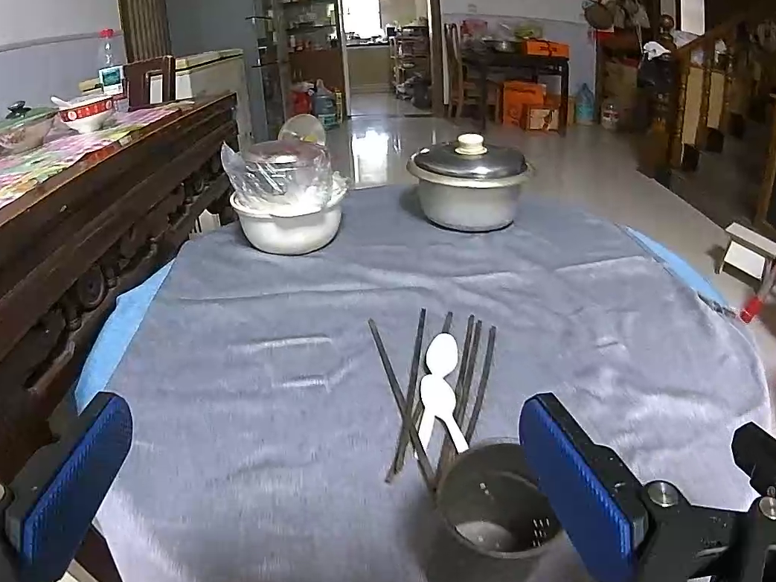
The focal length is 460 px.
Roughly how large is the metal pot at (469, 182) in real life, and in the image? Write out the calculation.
True size ≈ 19.4 cm
Edges: (408, 161), (518, 201)
Size in pixels = √((518 − 408)² + (201 − 161)²) = 117 px
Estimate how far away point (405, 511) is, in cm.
31.3
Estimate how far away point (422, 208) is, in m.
0.78
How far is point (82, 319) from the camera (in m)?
0.53
